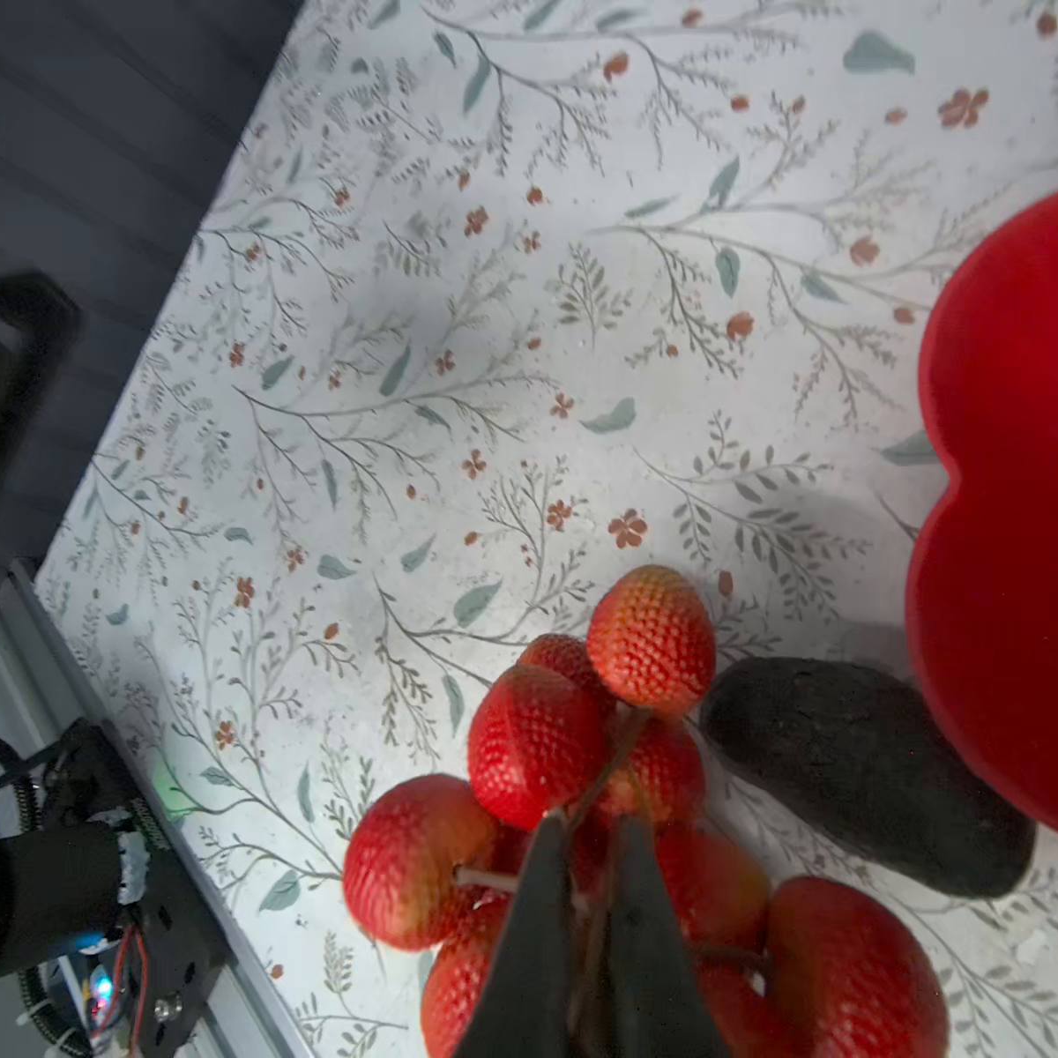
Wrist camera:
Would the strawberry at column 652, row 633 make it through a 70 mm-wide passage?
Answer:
Yes.
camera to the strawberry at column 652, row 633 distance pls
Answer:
160 mm.
